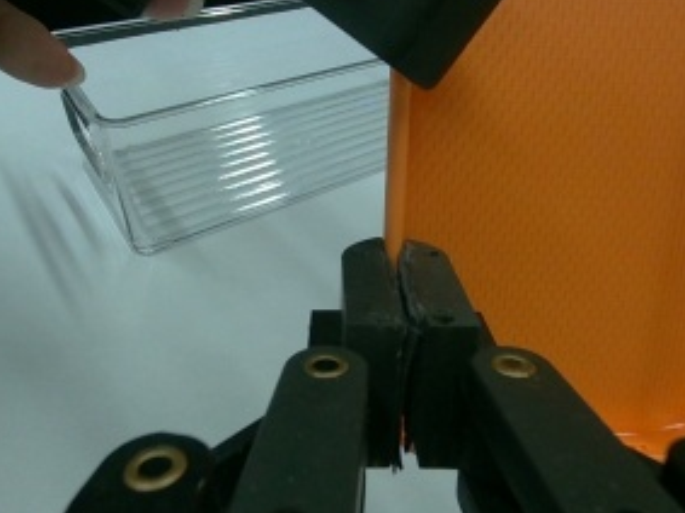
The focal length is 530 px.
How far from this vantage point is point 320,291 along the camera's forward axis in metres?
0.246

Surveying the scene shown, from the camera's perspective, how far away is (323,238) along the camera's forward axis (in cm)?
27.3

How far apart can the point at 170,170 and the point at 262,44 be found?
192 millimetres

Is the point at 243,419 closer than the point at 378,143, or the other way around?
the point at 243,419

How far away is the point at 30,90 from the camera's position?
35.5 cm

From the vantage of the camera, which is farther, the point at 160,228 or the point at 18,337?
the point at 160,228

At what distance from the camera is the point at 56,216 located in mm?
269

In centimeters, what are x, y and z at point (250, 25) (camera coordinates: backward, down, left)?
(-46.4, -20.6, 8.2)

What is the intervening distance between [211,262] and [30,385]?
90 millimetres

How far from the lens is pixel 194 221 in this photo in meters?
0.272

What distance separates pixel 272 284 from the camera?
0.247 meters

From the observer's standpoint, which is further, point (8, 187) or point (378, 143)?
point (378, 143)

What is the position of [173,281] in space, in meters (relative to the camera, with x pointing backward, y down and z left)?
(-0.244, 0.012, 0.078)

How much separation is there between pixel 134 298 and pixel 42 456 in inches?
2.89

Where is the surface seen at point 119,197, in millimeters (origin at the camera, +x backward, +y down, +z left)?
(-238, -27, 101)

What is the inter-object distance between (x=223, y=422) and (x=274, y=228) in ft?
0.360

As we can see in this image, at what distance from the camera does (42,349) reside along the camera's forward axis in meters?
0.212

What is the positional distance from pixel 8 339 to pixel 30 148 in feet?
0.468

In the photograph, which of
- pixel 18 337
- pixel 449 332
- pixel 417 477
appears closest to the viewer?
pixel 449 332

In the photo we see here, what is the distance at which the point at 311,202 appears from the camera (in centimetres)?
29.3

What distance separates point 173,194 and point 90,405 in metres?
0.126

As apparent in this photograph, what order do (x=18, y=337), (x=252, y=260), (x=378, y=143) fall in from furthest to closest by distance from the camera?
(x=378, y=143), (x=252, y=260), (x=18, y=337)

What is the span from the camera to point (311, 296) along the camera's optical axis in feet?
0.801
